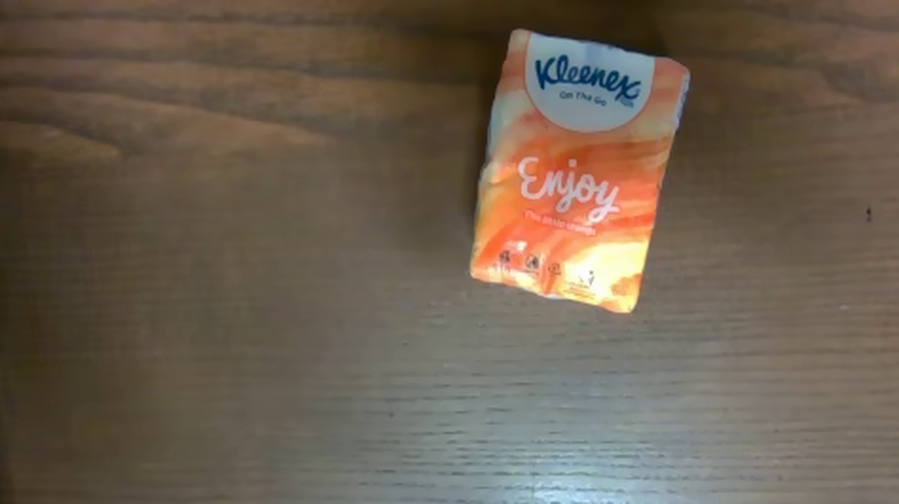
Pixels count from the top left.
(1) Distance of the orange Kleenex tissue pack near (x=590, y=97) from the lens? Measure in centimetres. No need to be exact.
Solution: 17 cm
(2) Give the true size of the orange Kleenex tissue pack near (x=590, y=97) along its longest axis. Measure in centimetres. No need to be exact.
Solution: 7 cm
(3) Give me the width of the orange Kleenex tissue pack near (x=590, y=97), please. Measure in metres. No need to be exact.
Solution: 0.05 m
